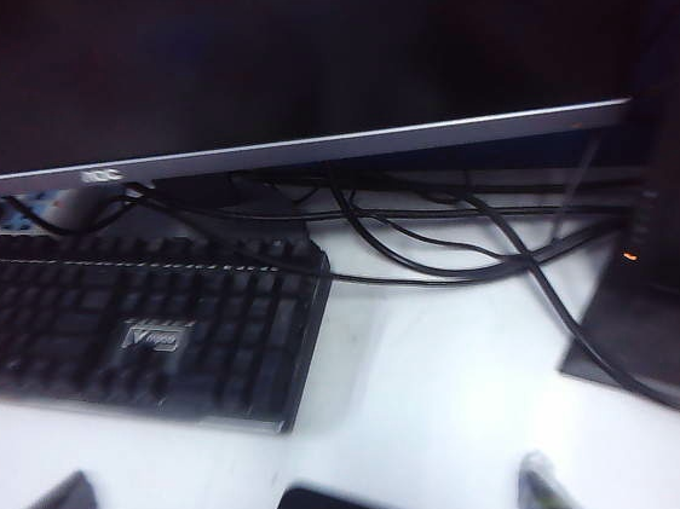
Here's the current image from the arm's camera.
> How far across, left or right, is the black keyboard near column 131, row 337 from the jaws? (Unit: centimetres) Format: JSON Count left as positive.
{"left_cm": 15.6}
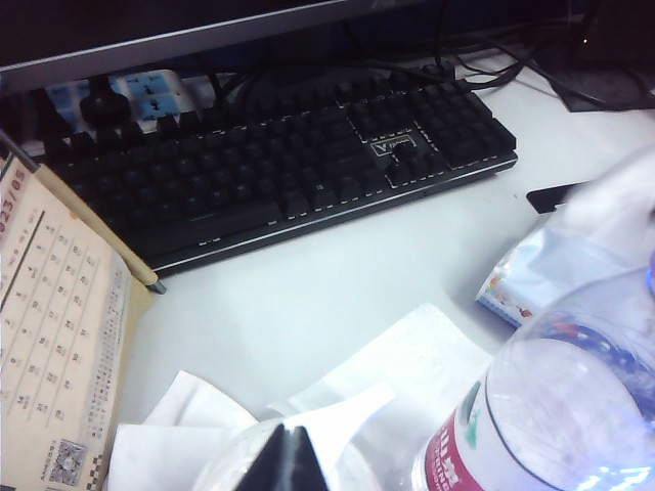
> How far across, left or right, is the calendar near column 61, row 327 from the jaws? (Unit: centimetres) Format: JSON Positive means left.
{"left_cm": 13.1}
